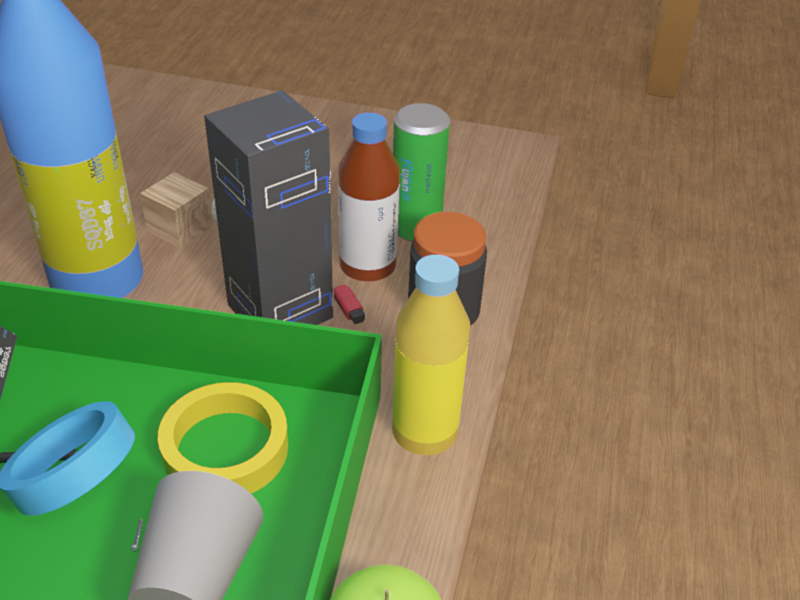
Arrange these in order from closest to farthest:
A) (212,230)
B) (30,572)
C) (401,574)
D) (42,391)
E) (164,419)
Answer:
(401,574) < (30,572) < (164,419) < (42,391) < (212,230)

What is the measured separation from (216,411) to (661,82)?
1.93 metres

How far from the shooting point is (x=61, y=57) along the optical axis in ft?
2.35

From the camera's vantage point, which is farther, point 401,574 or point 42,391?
point 42,391

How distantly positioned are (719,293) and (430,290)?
1350mm

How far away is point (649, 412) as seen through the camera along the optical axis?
5.291 ft

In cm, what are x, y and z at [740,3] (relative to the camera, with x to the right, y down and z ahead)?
(104.3, -90.8, 286.1)

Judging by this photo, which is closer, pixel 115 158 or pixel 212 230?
pixel 115 158

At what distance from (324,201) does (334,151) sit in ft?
1.03

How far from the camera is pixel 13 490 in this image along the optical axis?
642 millimetres

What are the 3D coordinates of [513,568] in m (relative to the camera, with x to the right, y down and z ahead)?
(0.167, 0.396, 1.377)

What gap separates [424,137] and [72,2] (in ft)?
7.27

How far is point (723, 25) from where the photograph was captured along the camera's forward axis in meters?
2.74

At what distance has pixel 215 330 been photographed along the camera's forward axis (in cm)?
76.7

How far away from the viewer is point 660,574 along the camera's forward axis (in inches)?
54.24

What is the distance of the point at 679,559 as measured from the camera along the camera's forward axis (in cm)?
139.8

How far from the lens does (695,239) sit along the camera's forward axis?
1979 mm
